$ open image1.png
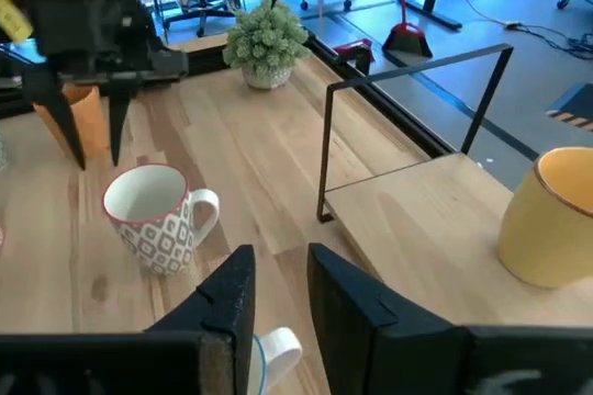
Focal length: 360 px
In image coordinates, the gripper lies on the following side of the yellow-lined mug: left.
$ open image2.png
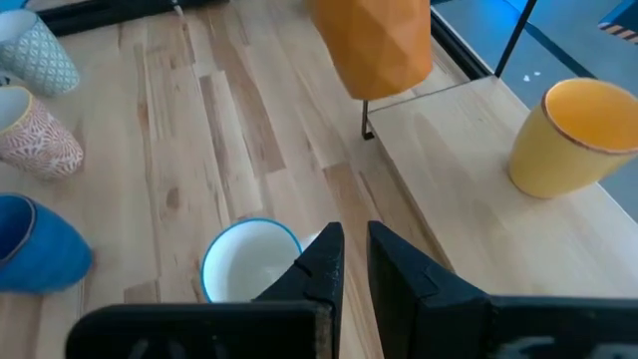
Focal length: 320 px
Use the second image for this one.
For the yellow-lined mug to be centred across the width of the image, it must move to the left.
